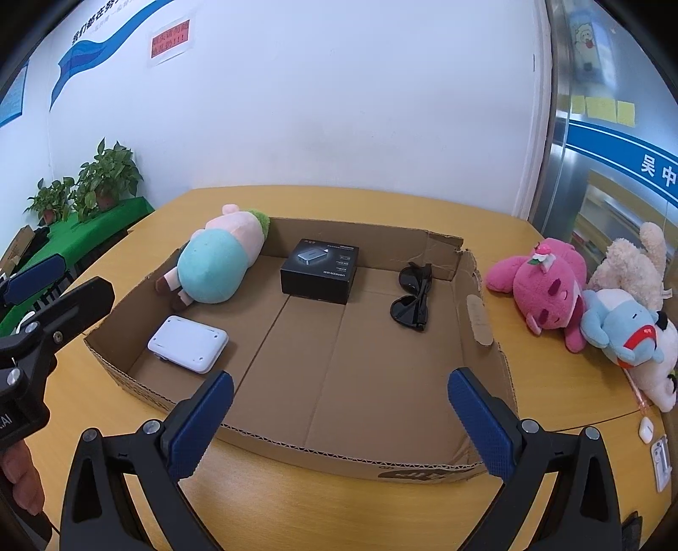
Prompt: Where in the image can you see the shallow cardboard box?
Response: (483, 322)

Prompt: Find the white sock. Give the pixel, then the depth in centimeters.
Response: not in this picture

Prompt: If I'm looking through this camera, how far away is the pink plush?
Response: 29.2 centimetres

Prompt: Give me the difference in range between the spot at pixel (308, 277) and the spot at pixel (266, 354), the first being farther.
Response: 5.8 centimetres

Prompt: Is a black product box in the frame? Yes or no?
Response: yes

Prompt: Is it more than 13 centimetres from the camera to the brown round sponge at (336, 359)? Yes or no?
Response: not visible

